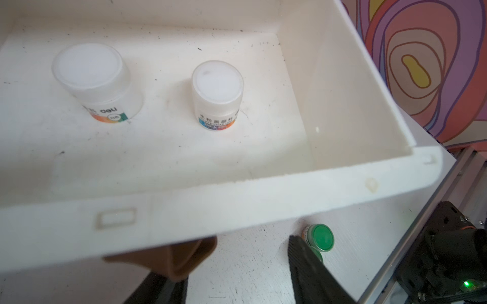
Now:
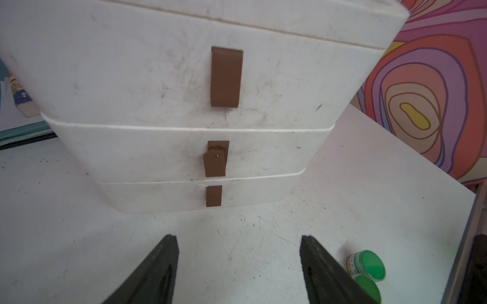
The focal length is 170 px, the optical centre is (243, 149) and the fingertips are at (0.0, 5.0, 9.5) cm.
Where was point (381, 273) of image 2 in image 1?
[329, 245]
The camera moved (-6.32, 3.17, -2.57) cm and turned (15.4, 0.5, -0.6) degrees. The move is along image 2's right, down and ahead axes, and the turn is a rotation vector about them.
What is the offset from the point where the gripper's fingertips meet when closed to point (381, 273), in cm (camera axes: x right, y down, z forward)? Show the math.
Same point in image 1: (329, 245)
Lens distortion: small
Without the rotation = (329, 245) rotated by (-15.4, -0.5, 0.6) degrees = (345, 319)
Parallax in y = 319 − 273 = 46 px
Pixels from centre = 319 − 149 = 170 px
Depth = (focal length × move down − pixels from centre × move ahead) ÷ parallax = (170 × 3.17 − 170 × (-2.57)) ÷ 46 = (538.9 − (-436.9)) ÷ 46 = 975.8 ÷ 46 = 21.2 cm
Right of the camera ≈ 17.2 cm
Down from the camera ≈ 14.6 cm
From the fingertips = (right, down, depth) − fingertips = (17.2, 14.6, 21.2) − (0.0, 5.0, 9.5) = (17.2, 9.6, 11.7) cm
Would closing now pinch that exact spot? no
